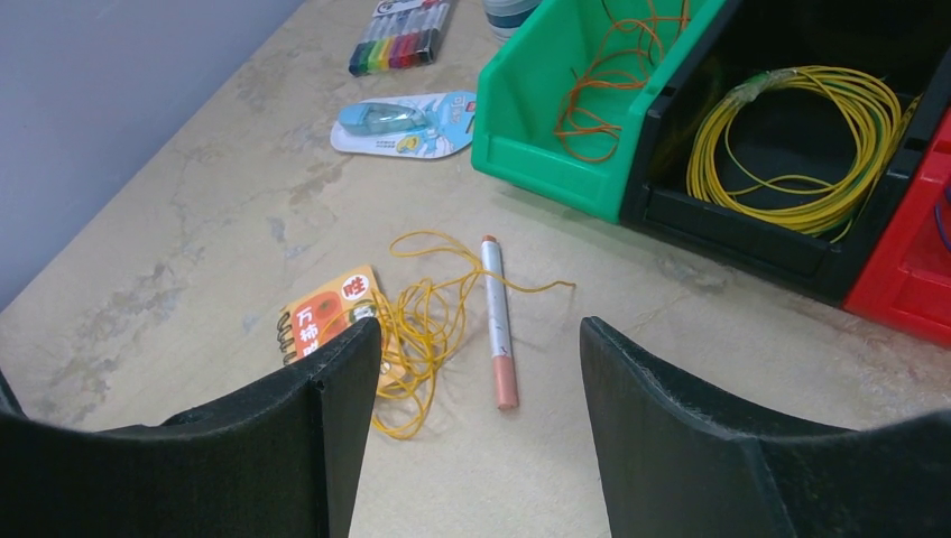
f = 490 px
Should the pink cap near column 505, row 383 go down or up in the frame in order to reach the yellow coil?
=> Up
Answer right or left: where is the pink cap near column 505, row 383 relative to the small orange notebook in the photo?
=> Right
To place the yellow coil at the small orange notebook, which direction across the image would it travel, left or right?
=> Left
